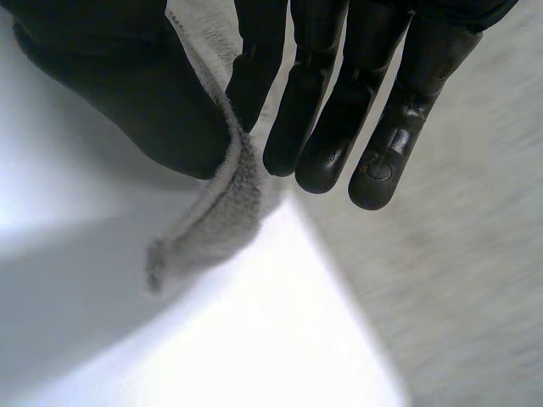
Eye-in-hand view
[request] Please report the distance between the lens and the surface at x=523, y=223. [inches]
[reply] 19.9 inches.
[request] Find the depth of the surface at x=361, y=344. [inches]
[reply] 22.9 inches.
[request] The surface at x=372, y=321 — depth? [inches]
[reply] 24.0 inches.
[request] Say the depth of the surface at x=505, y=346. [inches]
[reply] 20.9 inches.
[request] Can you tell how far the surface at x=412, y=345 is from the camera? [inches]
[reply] 23.1 inches.
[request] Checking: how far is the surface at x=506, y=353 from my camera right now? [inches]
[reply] 20.9 inches.
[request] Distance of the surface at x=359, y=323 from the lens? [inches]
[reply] 24.3 inches.
